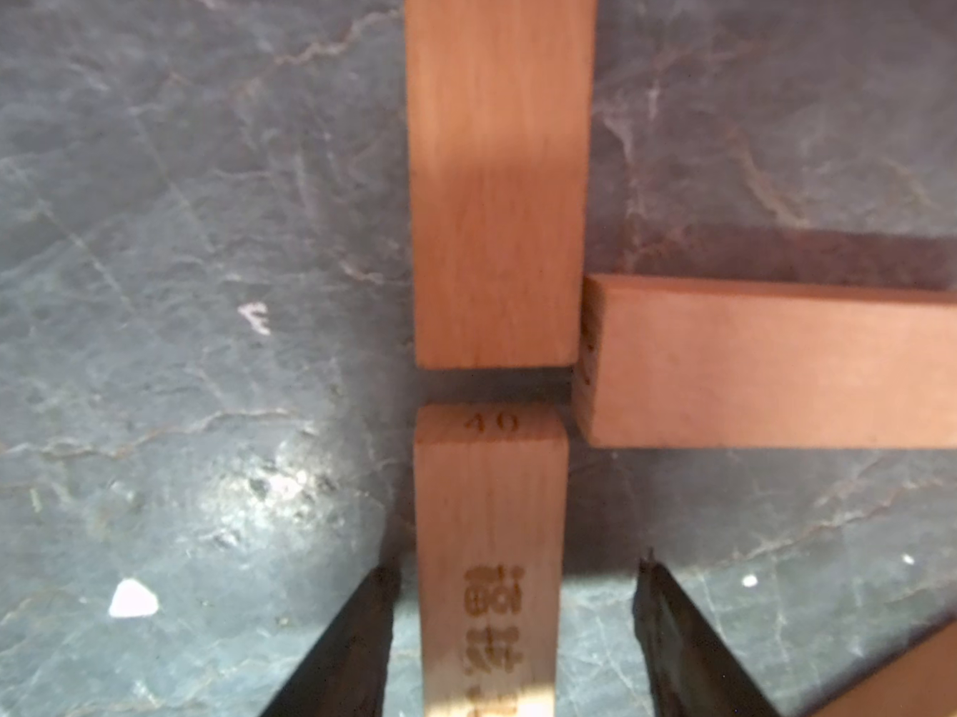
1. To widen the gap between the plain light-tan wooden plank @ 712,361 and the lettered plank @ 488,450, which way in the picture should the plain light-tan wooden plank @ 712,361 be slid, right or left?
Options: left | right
right
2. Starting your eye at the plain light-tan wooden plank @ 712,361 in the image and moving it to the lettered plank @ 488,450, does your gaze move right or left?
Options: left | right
left
